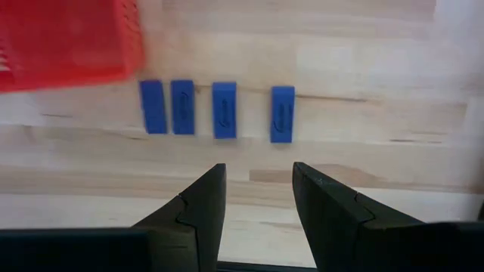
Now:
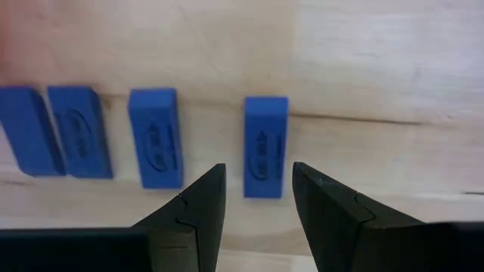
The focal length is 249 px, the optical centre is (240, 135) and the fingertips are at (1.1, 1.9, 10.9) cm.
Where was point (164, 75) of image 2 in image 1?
[230, 74]
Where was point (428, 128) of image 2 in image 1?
[367, 104]
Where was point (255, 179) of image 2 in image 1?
[277, 131]
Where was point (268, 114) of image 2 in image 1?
[284, 95]
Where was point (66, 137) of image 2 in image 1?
[176, 109]
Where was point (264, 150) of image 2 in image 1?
[282, 114]
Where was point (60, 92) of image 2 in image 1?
[177, 84]
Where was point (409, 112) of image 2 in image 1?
[357, 95]
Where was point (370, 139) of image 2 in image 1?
[337, 109]
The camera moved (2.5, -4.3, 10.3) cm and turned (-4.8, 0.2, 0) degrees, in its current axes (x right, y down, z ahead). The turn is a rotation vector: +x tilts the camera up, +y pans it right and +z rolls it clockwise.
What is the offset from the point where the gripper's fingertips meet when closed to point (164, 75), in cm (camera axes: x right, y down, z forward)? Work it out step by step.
In image 1: (230, 74)
Lens distortion: small
Corrected for the turn = (230, 74) rotated by (4.8, -0.2, 0) degrees = (229, 51)
Disparity in x = 229 − 164 = 65 px
Pixels from centre = 229 − 240 = -11 px
Depth = (focal length × move right − pixels from centre × move ahead) / disparity = (249 × 2.5 − (-11) × 10.3) / 65 = (622.5 − (-113.3)) / 65 = 735.8 / 65 = 11.3 cm
Right of the camera = (x − centre x) × depth / focal length = (164 − 240) × 11.3 / 249 = -3.4 cm
Down from the camera = (y − centre y) × depth / focal length = (75 − 135) × 11.3 / 249 = -2.7 cm
From the fingertips = (right, down, depth) − fingertips = (-3.4, -2.7, 11.3) − (1.1, 1.9, 10.9) = (-4.5, -4.6, 0.4) cm
Between the fingers? no
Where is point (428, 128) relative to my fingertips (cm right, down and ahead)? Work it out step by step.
In image 1: (367, 104)
Lens distortion: small
Corrected for the turn = (367, 104) rotated by (4.8, -0.2, 0) degrees = (368, 83)
Disparity in x = 368 − 428 = -60 px
Pixels from centre = 368 − 240 = 128 px
Depth = (focal length × move right − pixels from centre × move ahead) / disparity = (249 × 2.5 − 128 × 10.3) / (-60) = (622.5 − 1318.4) / (-60) = -695.9 / (-60) = 11.6 cm
Right of the camera = (x − centre x) × depth / focal length = (428 − 240) × 11.6 / 249 = 8.8 cm
Down from the camera = (y − centre y) × depth / focal length = (128 − 135) × 11.6 / 249 = -0.3 cm
From the fingertips = (right, down, depth) − fingertips = (8.8, -0.3, 11.6) − (1.1, 1.9, 10.9) = (7.7, -2.2, 0.7) cm
Between the fingers? no
